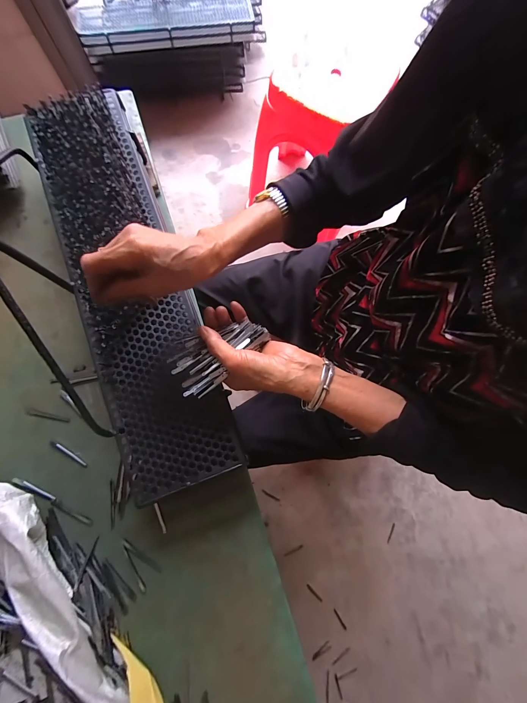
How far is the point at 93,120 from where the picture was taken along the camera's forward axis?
405 millimetres

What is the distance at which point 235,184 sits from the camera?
1.213 m

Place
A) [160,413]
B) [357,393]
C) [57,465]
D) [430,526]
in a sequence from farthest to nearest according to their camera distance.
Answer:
[430,526] → [57,465] → [160,413] → [357,393]

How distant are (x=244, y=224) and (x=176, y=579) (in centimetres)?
47.7

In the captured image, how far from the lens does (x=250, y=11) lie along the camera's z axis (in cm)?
118.5

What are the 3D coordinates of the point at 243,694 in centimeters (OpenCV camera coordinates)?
(-2.5, 43.3, 35.3)

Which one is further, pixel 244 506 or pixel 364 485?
pixel 364 485

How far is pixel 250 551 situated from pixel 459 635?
105.4cm

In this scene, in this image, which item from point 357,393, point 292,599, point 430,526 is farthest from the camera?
point 430,526

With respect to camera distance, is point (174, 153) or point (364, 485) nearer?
point (364, 485)

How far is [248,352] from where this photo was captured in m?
0.308

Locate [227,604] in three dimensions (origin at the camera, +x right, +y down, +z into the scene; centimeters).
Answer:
(-5.0, 34.7, 38.3)

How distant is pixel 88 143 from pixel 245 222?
28.1 centimetres

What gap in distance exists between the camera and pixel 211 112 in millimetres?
1305

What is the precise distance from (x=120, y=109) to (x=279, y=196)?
347mm

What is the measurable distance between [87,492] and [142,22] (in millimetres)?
1576

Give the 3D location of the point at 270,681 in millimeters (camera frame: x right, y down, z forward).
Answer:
(8, 419, 355)

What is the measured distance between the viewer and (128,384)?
1.187 feet

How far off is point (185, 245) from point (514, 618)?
4.970 feet

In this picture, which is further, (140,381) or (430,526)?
(430,526)

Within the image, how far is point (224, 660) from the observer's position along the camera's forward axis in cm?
36.6

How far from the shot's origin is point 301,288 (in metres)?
0.470

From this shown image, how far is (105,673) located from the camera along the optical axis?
1.115 feet
